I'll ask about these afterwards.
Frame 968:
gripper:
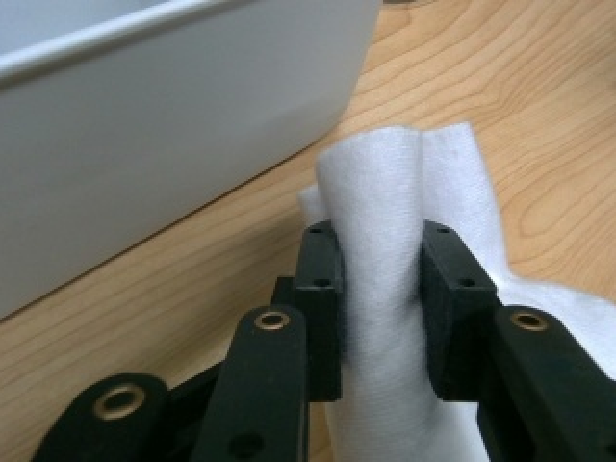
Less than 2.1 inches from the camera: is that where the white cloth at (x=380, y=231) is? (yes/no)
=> No.
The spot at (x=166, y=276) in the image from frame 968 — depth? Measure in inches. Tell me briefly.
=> Roughly 5.4 inches from the viewpoint.
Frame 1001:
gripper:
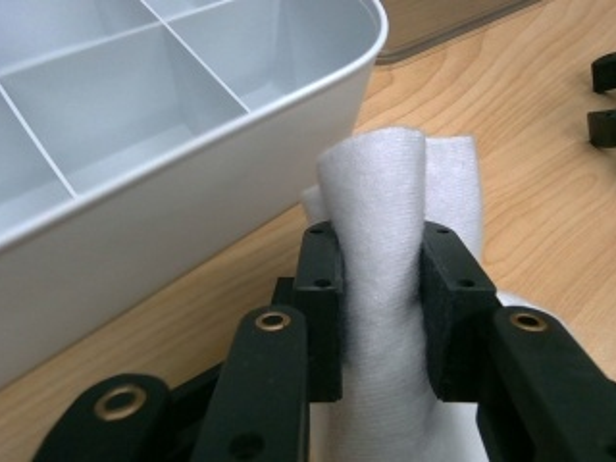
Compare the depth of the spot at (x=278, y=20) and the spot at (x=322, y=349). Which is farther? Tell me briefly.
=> The spot at (x=278, y=20), I'd say.
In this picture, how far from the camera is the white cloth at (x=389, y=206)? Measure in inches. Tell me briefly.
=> Depth: 3.4 inches.
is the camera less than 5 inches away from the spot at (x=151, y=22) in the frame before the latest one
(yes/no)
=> Yes.
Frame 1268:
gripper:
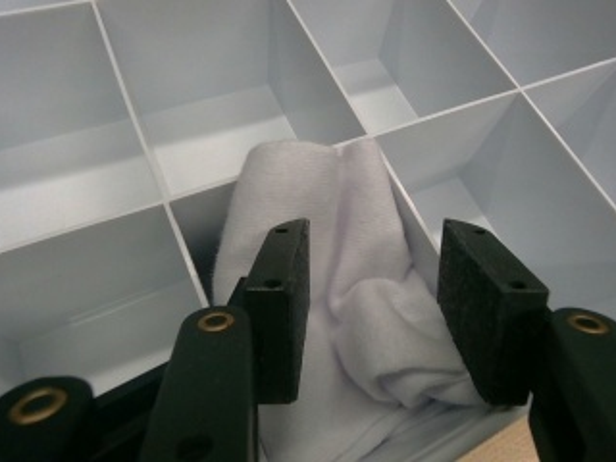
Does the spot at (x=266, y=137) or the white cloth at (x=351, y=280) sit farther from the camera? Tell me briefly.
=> the spot at (x=266, y=137)
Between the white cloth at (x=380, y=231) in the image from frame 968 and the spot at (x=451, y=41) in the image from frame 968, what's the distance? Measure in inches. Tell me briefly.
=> Around 6.5 inches.
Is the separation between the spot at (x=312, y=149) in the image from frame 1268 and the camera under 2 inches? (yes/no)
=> No.
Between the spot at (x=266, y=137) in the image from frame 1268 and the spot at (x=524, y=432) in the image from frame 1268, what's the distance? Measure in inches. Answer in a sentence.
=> They're about 6.2 inches apart.
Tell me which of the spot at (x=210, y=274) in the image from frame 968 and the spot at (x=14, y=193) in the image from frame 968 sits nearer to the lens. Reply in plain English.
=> The spot at (x=14, y=193) in the image from frame 968, by the look of it.
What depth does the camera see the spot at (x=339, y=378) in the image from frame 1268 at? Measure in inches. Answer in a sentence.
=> The depth is 4.2 inches.
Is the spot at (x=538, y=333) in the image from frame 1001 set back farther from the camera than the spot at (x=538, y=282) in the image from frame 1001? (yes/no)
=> No.
